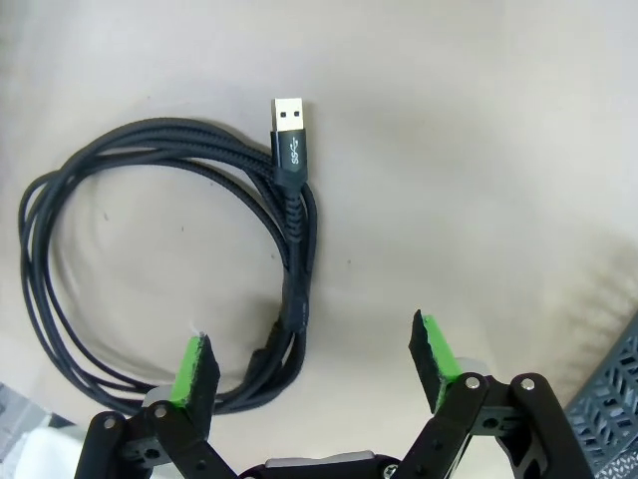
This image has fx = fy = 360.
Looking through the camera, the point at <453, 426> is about 0.079m away.
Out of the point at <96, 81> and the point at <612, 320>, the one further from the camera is the point at <612, 320>.
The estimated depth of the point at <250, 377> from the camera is 0.178m.
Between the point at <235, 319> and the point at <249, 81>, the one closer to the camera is the point at <249, 81>.
